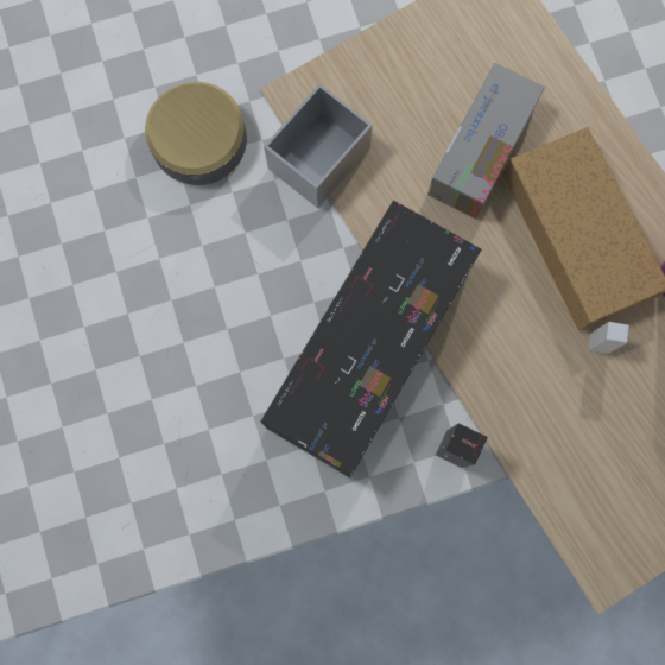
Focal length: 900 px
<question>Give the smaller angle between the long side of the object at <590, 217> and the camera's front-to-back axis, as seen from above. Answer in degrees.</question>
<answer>approximately 22 degrees</answer>
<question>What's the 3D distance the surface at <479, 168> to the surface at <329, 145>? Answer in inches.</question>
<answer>approximately 5.4 inches</answer>
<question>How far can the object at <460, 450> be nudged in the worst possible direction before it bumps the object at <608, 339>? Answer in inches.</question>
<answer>approximately 5.0 inches</answer>
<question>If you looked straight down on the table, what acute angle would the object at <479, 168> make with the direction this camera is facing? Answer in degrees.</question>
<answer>approximately 29 degrees</answer>
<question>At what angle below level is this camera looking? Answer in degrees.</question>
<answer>approximately 79 degrees</answer>
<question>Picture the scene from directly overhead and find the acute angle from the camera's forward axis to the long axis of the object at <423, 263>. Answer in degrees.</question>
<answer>approximately 31 degrees</answer>
